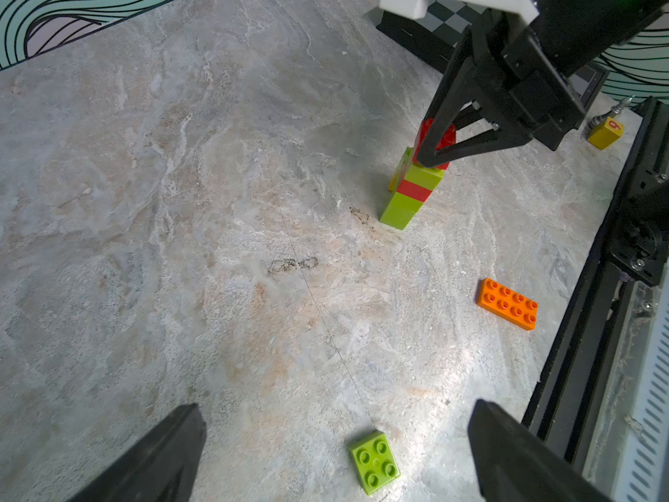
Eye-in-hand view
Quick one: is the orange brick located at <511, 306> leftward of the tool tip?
nope
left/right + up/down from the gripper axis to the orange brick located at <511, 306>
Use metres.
right: 0.201 m / down: 0.104 m
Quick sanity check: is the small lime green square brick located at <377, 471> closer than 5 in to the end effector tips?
nope
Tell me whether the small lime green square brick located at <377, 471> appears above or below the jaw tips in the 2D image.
below
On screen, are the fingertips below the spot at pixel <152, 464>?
nope
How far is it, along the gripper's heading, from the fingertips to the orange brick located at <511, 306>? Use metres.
0.198 m
